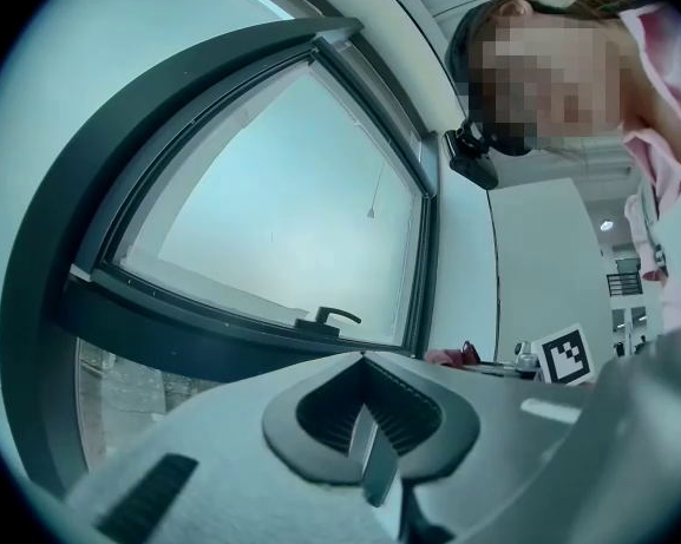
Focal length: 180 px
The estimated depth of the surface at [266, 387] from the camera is 7.0cm.
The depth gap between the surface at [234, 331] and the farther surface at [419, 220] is 53.3cm.
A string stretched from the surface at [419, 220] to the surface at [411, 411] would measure 83.7cm.
